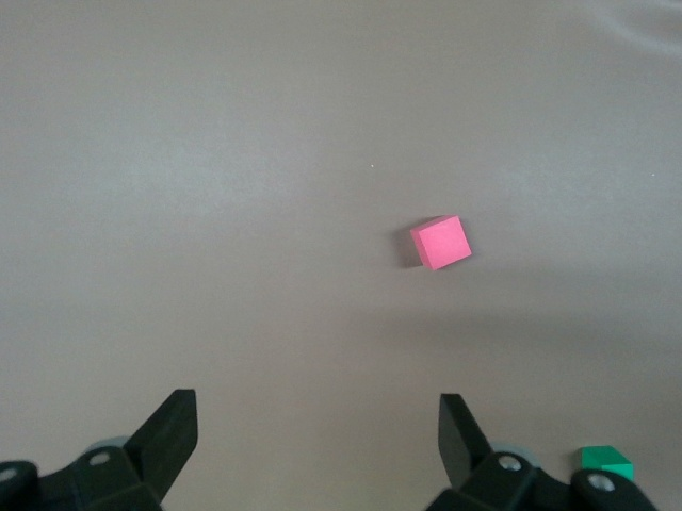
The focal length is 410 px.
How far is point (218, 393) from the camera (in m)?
0.651
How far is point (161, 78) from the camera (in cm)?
59.6
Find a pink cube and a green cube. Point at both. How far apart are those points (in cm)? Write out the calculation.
Pink cube: at (441, 242), depth ≈ 57.4 cm
Green cube: at (600, 457), depth ≈ 65.4 cm
Gap in the image plane ≈ 43.7 cm
Depth gap = 65.4 - 57.4 = 8.0 cm
Total distance = √(gap in the image plane² + depth gap²) = √(43.7² + 8.0²) = 44.4 cm
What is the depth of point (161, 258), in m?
0.624
